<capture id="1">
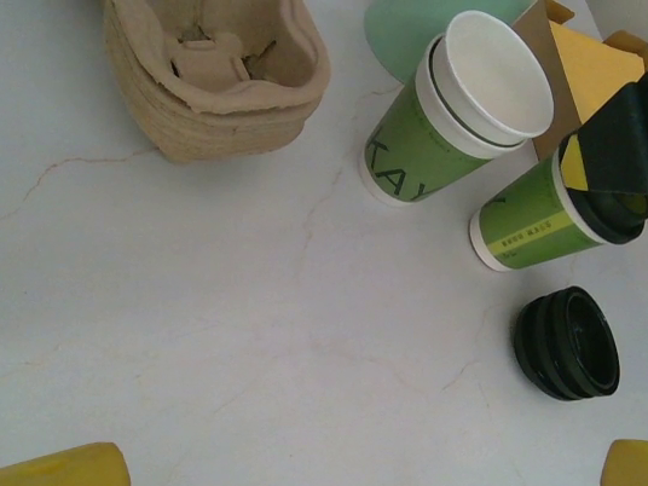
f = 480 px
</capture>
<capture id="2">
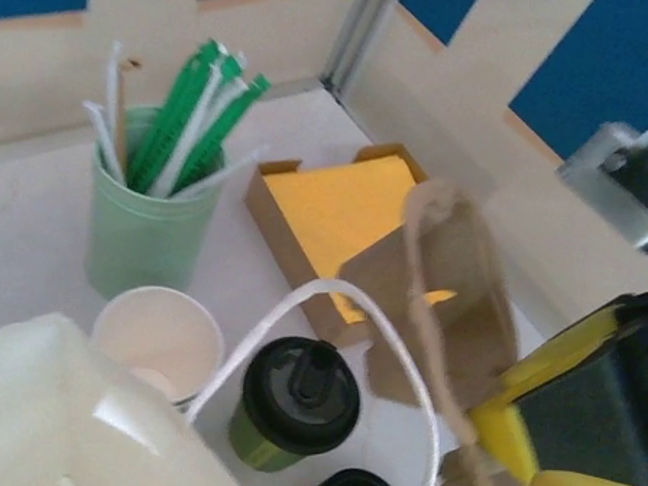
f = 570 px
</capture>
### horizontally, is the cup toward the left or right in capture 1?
right

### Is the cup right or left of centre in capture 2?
left

